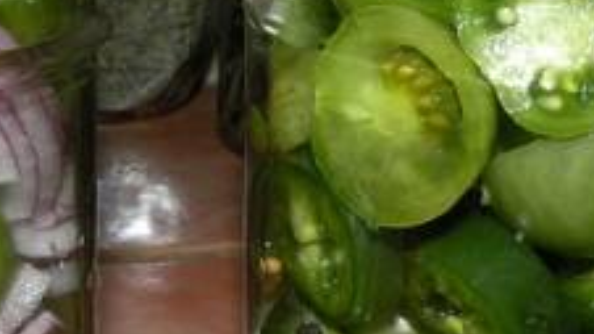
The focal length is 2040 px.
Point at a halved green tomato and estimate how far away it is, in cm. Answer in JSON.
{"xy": [400, 117], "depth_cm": 33.5}
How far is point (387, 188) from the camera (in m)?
0.337
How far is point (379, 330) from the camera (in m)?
0.354
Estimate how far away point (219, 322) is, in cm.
48.1
